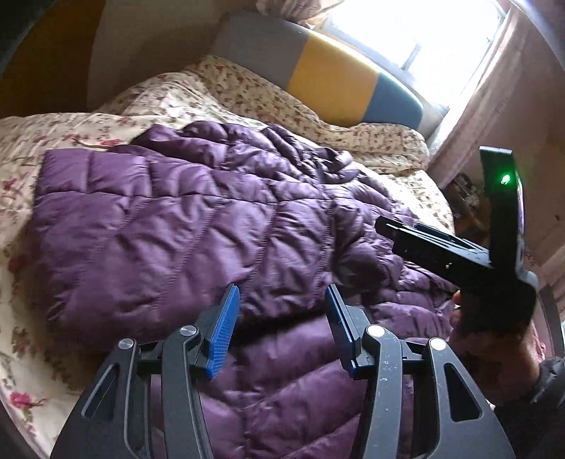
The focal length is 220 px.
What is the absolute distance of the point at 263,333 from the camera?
5.43 inches

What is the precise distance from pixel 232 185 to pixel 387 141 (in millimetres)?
1044

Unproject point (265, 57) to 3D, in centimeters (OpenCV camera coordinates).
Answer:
(-6.6, -72.5, 65.8)

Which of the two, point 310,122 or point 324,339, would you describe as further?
point 310,122

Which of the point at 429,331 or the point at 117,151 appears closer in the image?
the point at 117,151

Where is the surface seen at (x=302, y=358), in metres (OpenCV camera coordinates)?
(0.014, 0.084, 0.133)

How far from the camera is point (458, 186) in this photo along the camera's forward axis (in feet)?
4.11

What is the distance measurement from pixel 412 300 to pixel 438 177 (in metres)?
1.39

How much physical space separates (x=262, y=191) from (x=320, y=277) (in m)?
0.09

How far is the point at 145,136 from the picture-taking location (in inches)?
7.13

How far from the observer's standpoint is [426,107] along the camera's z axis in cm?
104.8

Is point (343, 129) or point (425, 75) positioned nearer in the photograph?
point (343, 129)

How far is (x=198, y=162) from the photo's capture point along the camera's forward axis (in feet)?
0.67

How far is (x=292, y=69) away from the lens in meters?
0.70

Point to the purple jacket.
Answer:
[183, 230]

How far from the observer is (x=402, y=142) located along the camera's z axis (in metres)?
0.93

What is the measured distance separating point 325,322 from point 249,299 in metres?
0.07

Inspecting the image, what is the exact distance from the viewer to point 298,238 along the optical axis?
0.553ft
